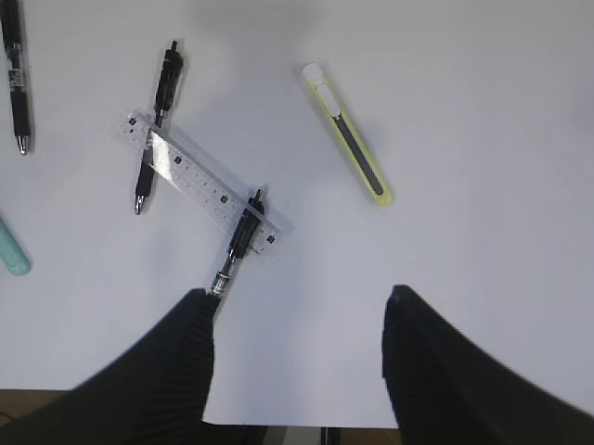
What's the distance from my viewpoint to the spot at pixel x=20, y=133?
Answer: Looks like 38.6 cm.
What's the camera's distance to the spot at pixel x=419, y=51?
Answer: Somewhere near 36.5 cm.
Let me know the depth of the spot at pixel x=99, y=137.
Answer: 38.9 cm.
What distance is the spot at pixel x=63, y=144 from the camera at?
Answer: 39.2 cm or so.
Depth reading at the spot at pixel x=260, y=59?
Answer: Around 37.8 cm.
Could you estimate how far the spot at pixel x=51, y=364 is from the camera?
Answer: Maybe 38.4 cm.
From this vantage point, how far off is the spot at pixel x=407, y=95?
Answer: Roughly 36.4 cm from the viewpoint.
